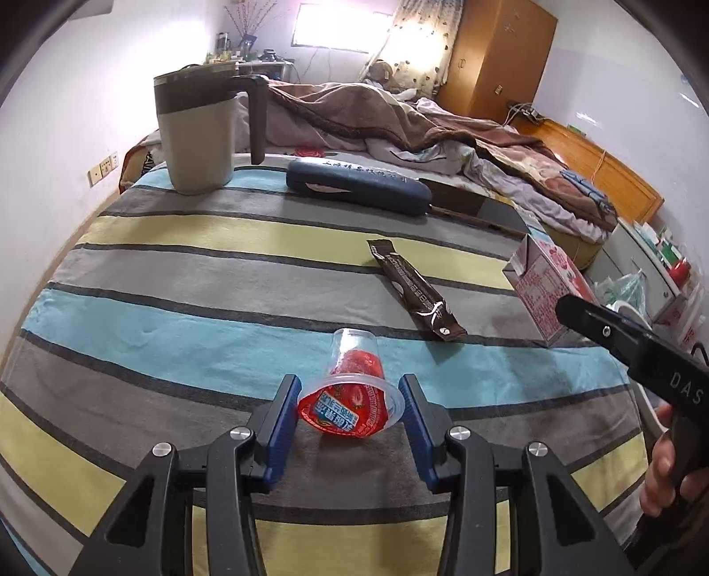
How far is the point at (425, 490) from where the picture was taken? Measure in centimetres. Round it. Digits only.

11

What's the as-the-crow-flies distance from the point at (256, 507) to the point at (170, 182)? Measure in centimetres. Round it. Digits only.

32

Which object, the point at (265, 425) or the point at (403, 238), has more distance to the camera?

point at (403, 238)

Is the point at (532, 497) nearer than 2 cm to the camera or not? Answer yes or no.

No.

